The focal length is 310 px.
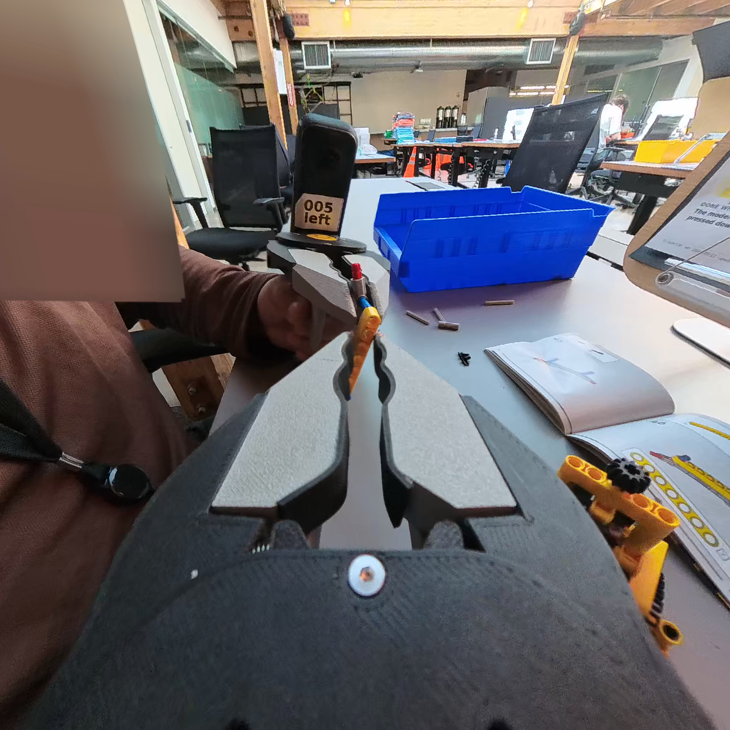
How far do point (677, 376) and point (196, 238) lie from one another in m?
2.13

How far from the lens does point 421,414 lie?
8.8 centimetres

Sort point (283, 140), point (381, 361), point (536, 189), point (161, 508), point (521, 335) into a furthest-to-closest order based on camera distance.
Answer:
1. point (283, 140)
2. point (536, 189)
3. point (521, 335)
4. point (381, 361)
5. point (161, 508)

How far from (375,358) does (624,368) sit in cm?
26.9

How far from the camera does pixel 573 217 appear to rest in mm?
406

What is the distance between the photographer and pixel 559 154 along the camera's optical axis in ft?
4.42

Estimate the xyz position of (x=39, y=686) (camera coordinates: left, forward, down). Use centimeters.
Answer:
(17.5, 16.5, 17.3)

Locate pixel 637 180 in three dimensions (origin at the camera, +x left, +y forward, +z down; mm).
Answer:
(-1618, 1819, -1099)

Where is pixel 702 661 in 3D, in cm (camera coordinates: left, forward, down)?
(-14.9, 13.5, 13.1)

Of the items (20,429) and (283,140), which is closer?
(20,429)

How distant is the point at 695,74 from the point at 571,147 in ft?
22.31

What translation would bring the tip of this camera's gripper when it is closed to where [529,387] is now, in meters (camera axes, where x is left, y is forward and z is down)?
(-0.145, 0.117, 0.034)

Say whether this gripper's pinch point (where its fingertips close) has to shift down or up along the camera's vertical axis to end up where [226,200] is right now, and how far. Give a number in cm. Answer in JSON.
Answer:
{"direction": "up", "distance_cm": 104.8}

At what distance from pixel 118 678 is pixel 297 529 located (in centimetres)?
2.9

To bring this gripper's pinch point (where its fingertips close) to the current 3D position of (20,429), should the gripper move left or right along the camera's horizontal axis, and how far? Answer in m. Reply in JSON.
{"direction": "left", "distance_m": 0.206}

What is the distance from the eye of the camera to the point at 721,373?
290 mm

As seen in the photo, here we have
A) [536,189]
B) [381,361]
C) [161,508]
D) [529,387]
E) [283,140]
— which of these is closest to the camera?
[161,508]

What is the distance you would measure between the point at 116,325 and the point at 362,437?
0.26 m

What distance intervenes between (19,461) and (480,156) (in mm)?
4331

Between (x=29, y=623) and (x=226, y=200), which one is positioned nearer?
(x=29, y=623)

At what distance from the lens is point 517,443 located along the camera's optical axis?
0.260 ft

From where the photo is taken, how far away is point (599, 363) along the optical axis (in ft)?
0.92

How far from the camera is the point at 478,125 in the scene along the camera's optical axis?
15.920 feet

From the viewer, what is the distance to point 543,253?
0.44 meters

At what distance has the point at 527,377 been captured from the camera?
0.27 meters

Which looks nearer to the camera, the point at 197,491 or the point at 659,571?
the point at 197,491

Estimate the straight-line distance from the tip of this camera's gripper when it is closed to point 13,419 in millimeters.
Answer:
213
